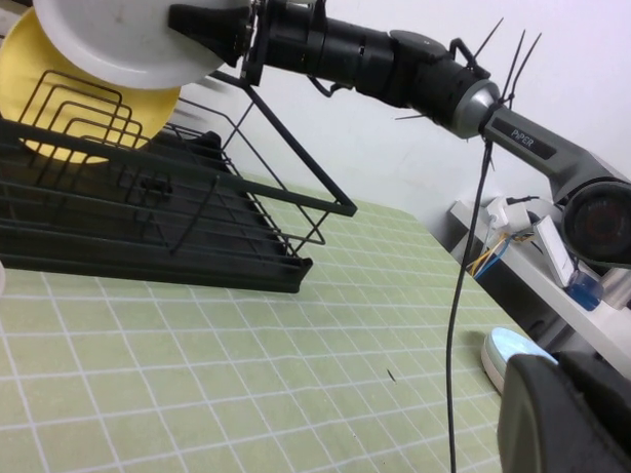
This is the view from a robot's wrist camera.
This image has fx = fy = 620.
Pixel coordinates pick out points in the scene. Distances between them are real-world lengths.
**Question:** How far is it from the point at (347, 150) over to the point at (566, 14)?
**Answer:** Estimated: 20.1 inches.

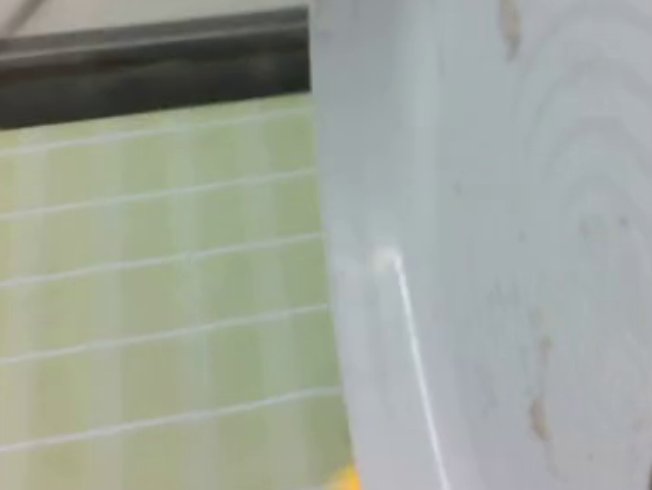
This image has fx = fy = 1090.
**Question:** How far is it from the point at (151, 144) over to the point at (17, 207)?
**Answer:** Estimated: 3.2 inches.

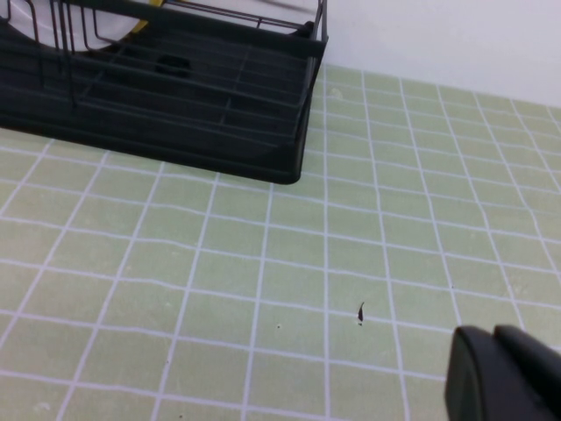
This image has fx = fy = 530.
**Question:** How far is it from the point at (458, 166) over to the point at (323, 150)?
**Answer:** Estimated: 5.8 inches.

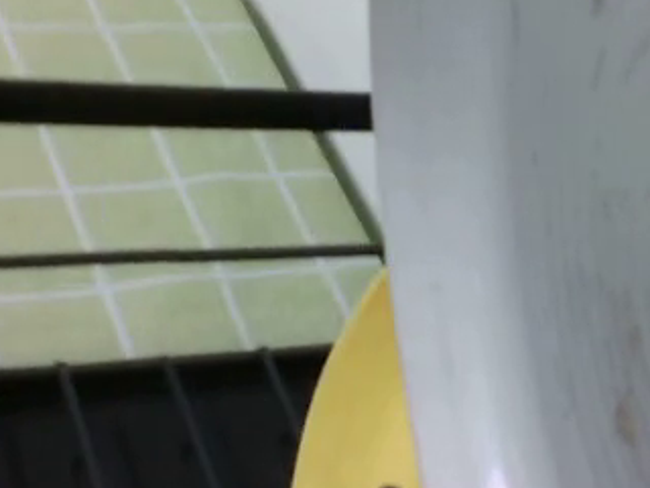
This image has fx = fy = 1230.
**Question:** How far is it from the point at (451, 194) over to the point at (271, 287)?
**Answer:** Estimated: 8.8 inches.

